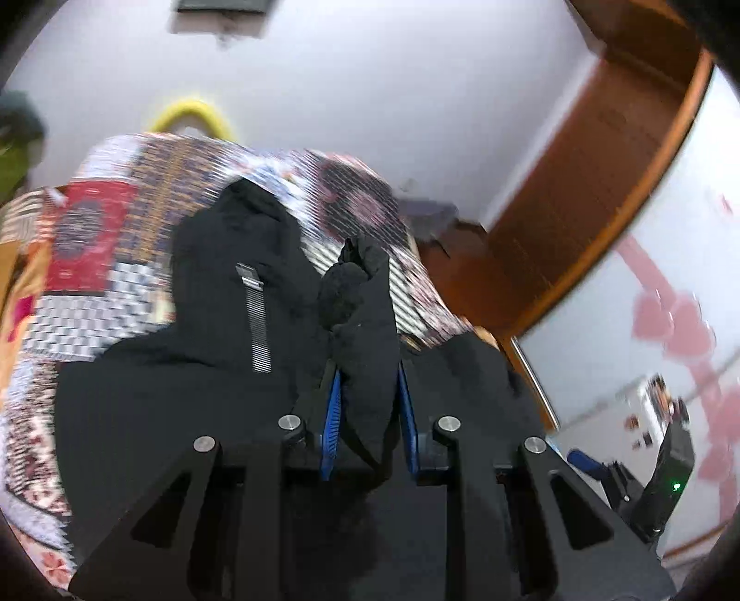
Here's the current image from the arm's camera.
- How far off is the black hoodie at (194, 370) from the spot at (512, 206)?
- ~85.0in
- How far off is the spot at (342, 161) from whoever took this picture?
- ~25.0in
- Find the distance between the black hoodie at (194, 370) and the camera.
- ~9.4in
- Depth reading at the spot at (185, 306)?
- ~10.2in
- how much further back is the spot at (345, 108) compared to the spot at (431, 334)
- ~24.6in
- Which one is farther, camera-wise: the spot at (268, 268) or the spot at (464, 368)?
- the spot at (464, 368)
